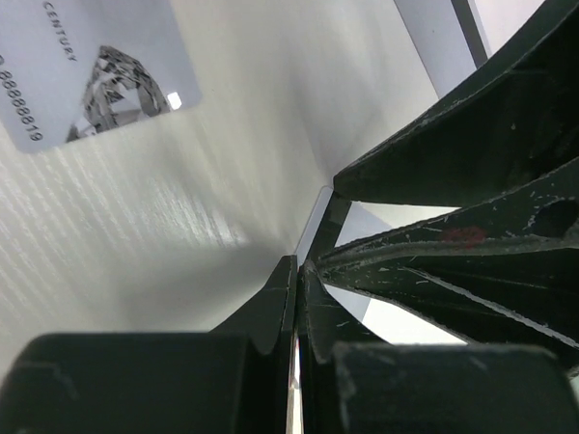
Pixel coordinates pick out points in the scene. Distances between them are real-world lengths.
The point at [9, 40] and the point at [109, 412] are 10.3 cm apart.
Measured from the camera, the closer of the point at [105, 325] and the point at [349, 149] is the point at [105, 325].
The camera is separated from the point at [437, 33] by 18.5 cm.
